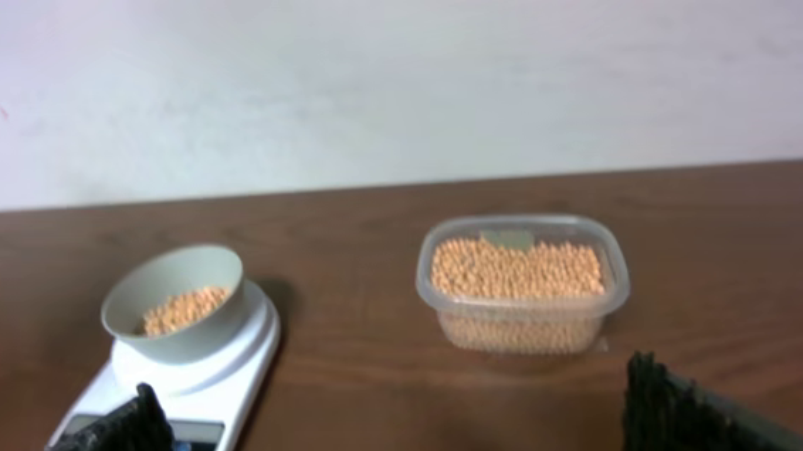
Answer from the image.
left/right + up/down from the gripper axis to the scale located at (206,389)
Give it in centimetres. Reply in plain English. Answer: Move 14.5 centimetres left and 18.8 centimetres down.
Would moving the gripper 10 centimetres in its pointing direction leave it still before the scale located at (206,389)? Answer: Yes.
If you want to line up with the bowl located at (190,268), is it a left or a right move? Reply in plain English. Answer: Pretty sure it's left.
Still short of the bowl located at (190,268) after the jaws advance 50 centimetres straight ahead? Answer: No.
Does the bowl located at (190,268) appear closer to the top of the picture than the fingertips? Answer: Yes.
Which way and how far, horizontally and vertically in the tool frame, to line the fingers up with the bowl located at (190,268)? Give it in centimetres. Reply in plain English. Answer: Move 18.6 centimetres left and 12.8 centimetres down.
